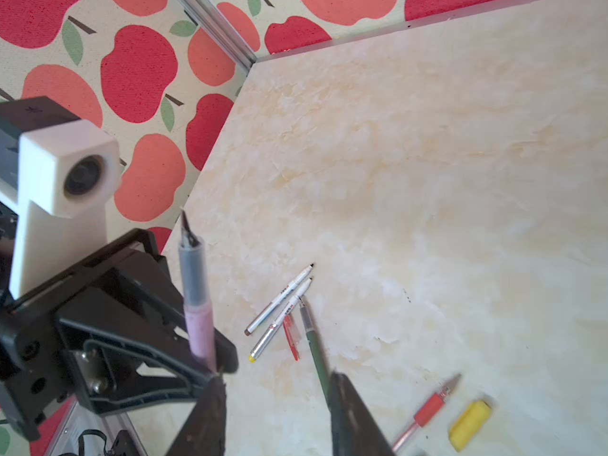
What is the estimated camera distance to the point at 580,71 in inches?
13.05

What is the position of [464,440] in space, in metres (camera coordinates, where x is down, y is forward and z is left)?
(0.157, 0.276, -0.126)

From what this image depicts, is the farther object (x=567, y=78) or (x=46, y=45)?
(x=46, y=45)

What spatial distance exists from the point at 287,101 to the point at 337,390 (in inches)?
22.95

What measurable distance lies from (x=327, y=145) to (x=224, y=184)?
0.232m

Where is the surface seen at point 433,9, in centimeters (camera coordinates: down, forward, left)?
(-31.2, 48.7, -19.5)

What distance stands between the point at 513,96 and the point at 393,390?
316 millimetres

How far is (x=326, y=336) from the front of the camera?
0.383 metres

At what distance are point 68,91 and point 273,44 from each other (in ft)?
1.407

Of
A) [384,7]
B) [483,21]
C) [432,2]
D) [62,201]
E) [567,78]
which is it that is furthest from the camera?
[384,7]

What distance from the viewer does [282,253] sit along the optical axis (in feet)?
1.535

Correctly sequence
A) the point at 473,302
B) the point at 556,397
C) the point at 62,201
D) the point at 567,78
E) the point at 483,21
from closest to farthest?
1. the point at 62,201
2. the point at 556,397
3. the point at 473,302
4. the point at 567,78
5. the point at 483,21

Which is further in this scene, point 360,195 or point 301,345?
point 360,195

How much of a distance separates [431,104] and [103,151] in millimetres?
396

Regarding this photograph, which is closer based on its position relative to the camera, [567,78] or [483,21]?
[567,78]

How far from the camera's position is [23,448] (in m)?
0.602

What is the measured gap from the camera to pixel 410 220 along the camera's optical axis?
0.376 metres

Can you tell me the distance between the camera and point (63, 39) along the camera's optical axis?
50.9 cm

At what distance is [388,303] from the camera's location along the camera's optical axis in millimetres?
357

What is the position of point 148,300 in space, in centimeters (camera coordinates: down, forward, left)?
(3.5, 16.2, 8.2)

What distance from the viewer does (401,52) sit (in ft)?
1.565

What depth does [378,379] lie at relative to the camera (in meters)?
0.335

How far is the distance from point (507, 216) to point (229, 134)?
1.760ft
